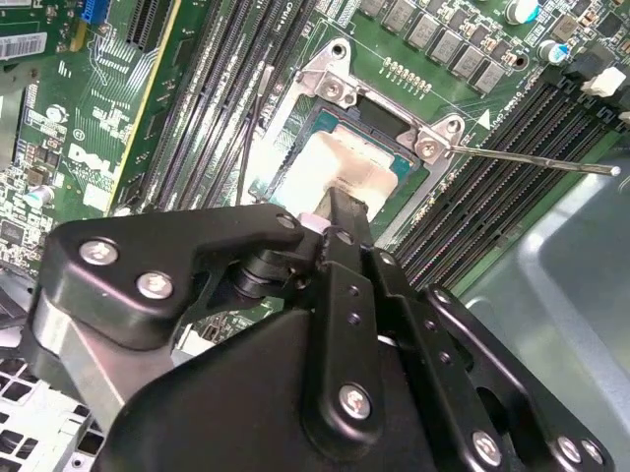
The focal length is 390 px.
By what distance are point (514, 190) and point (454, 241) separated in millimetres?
36

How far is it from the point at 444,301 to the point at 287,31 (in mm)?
114

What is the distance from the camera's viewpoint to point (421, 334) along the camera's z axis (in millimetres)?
92

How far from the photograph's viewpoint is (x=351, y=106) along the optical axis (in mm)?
161

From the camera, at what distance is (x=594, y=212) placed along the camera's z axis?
0.537ft

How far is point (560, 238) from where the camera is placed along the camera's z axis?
0.567 feet

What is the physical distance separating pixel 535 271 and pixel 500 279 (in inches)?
0.75

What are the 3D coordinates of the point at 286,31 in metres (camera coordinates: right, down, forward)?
(-0.010, -0.077, 0.148)

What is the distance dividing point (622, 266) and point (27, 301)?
0.307 m

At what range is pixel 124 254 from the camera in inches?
2.90

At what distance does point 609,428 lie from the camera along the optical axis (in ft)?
0.391

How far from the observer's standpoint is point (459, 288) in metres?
0.205

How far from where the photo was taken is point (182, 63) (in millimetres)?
148

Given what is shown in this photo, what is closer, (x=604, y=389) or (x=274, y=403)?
(x=274, y=403)

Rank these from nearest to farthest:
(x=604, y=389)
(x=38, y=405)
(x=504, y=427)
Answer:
(x=504, y=427), (x=604, y=389), (x=38, y=405)

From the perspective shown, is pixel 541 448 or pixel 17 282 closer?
pixel 541 448

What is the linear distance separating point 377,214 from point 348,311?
102mm

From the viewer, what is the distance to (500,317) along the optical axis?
0.180 meters

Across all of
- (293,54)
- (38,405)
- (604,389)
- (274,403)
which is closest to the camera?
(274,403)

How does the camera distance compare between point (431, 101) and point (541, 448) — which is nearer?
point (541, 448)

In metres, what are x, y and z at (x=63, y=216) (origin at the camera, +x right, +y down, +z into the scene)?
(-0.129, -0.008, 0.199)

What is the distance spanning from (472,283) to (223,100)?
151 mm

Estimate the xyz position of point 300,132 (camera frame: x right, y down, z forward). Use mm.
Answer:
(-5, -43, 166)
